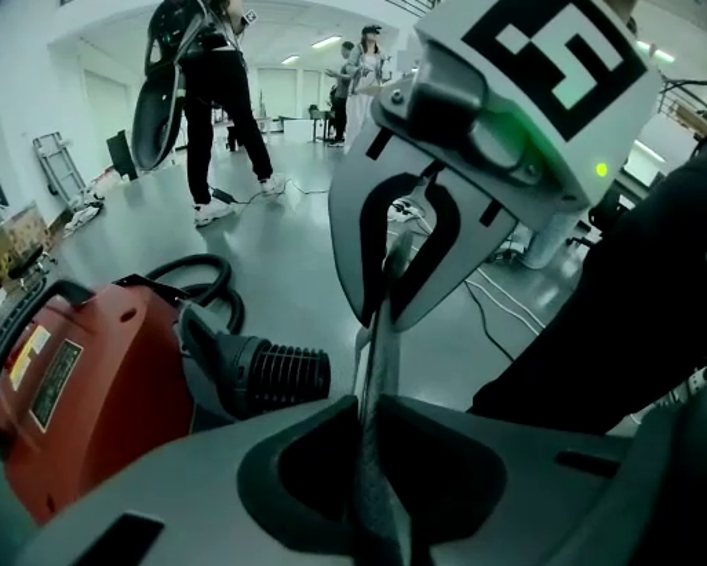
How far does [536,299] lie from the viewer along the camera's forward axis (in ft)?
2.60

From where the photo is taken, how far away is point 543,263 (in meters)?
1.00

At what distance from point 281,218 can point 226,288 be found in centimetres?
59.8

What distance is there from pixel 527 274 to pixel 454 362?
0.82m

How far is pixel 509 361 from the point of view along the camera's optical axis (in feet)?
1.80

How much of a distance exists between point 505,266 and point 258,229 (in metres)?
1.32

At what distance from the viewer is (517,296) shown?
792 millimetres

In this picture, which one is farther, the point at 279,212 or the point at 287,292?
the point at 279,212

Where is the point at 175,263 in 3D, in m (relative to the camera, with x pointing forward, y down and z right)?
(0.735, -0.091, -0.749)

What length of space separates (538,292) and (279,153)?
313.6 cm

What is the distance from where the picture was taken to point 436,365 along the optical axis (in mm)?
539

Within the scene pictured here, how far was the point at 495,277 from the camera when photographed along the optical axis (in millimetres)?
881

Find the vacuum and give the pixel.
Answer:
[72,378]

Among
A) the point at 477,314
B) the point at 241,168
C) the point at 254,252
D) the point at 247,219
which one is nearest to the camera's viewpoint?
the point at 477,314

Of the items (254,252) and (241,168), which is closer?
(254,252)

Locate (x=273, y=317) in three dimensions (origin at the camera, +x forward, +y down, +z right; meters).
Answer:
(0.623, 0.105, -0.250)

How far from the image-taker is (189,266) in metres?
0.76

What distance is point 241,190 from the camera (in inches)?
56.51
